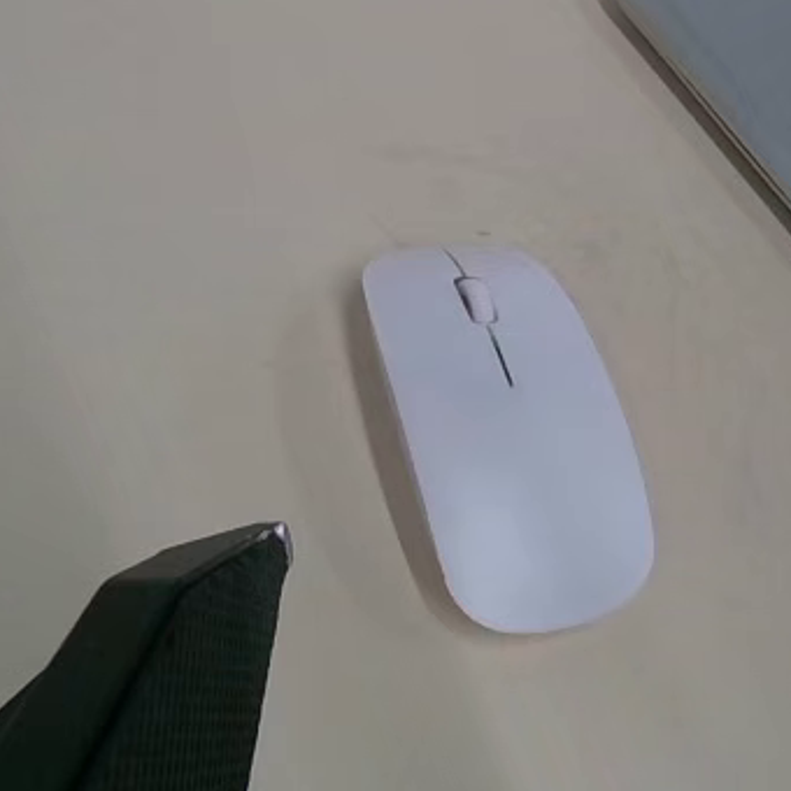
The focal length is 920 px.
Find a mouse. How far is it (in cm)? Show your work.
Position in the image: (508, 436)
Edge pixels: (407, 461), (620, 401)
Apparent size = √((620 − 407)² + (461 − 401)²) = 221 px
True size ≈ 5.6 cm
Depth = focal length × true size / apparent size = 920 × 5.6 / 221 = 23.3 cm
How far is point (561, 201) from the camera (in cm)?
28.6
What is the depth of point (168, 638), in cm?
7.1
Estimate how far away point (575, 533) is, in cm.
21.5
